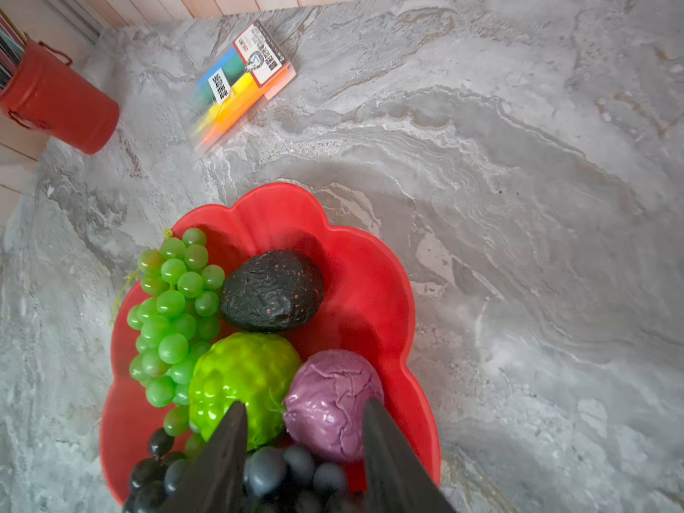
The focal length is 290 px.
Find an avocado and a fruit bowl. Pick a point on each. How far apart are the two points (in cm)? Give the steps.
Avocado: pixel (275, 289), depth ≈ 18.5 cm
Fruit bowl: pixel (363, 321), depth ≈ 19.9 cm
Gap across the image ≈ 6.4 cm
Depth gap = 19.9 - 18.5 = 1.4 cm
Total distance = sqrt(gap across the image^2 + depth gap^2) = sqrt(6.4^2 + 1.4^2) = 6.6 cm
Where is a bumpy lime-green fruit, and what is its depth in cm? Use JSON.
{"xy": [249, 366], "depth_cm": 17.2}
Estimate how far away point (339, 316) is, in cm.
21.7
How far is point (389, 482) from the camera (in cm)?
7.2
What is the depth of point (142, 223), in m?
0.36
